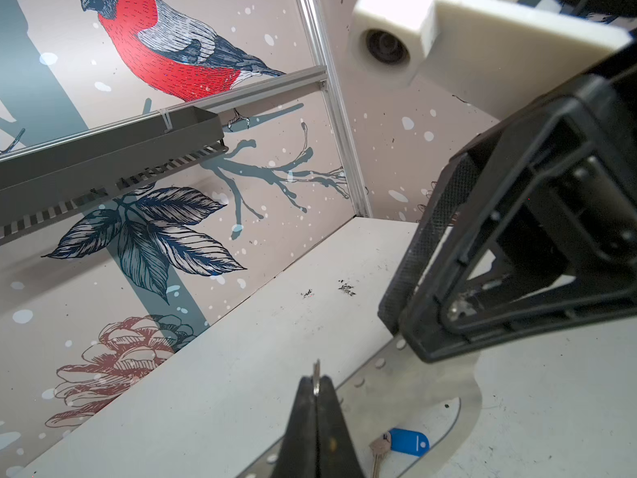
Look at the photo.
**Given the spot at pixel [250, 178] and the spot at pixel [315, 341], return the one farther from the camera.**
the spot at pixel [250, 178]

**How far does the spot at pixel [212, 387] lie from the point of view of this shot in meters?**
approx. 0.472 m

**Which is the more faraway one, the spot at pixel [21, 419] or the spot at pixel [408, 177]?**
the spot at pixel [408, 177]

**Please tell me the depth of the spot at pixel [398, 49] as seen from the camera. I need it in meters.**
approx. 0.107 m

